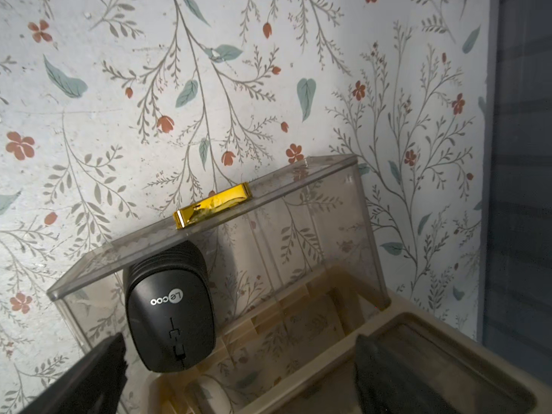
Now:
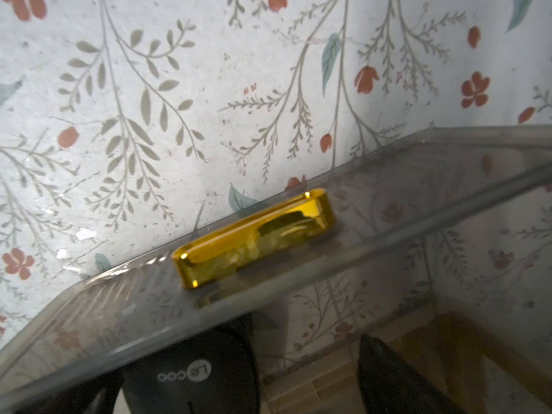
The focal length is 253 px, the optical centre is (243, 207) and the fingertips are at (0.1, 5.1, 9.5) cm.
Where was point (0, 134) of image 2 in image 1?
[8, 223]
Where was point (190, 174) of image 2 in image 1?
[130, 227]
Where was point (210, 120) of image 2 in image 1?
[138, 194]
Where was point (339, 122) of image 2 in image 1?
[217, 183]
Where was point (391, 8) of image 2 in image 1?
[233, 120]
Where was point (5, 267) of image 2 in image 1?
[12, 307]
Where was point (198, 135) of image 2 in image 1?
[132, 204]
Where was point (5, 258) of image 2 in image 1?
[12, 300]
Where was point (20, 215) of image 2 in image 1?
[21, 270]
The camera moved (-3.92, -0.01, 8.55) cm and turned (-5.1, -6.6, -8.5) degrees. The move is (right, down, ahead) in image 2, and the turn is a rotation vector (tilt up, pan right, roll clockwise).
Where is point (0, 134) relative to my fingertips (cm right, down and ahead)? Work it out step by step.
Match in image 1: (8, 223)
Lens distortion: small
Without the rotation = (8, 223) rotated by (5.1, 6.6, 8.5) degrees = (58, 170)
Shift in x = 58 - 0 = 58 px
Pixels from centre = 58 - 243 = -185 px
Depth = (focal length * move right - pixels from centre * move ahead) / shift = (253 * (-3.92) - (-185) * 8.55) / 58 = (-991.76 - (-1581.75)) / 58 = 589.99 / 58 = 10.2 cm
Right of the camera: about -9.8 cm
Down from the camera: about -2.7 cm
From the fingertips = (right, down, depth) - fingertips = (-9.8, -2.7, 10.2) - (0.1, 5.1, 9.5) = (-9.9, -7.8, 0.7) cm
Is that point where the fingertips would close? no
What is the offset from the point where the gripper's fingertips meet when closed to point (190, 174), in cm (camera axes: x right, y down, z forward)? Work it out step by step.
Match in image 1: (130, 227)
Lens distortion: small
Without the rotation = (130, 227) rotated by (5.1, 6.6, 8.5) degrees = (163, 190)
Shift in x = 163 - 190 = -27 px
Pixels from centre = 163 - 243 = -80 px
Depth = (focal length * move right - pixels from centre * move ahead) / shift = (253 * (-3.92) - (-80) * 8.55) / (-27) = (-991.76 - (-684)) / (-27) = -307.76 / (-27) = 11.4 cm
Right of the camera = (x - centre x) * depth / focal length = (190 - 243) * 11.4 / 253 = -2.4 cm
Down from the camera = (y - centre y) * depth / focal length = (174 - 207) * 11.4 / 253 = -1.5 cm
From the fingertips = (right, down, depth) - fingertips = (-2.4, -1.5, 11.4) - (0.1, 5.1, 9.5) = (-2.5, -6.6, 1.9) cm
Is that point where the fingertips would close? no
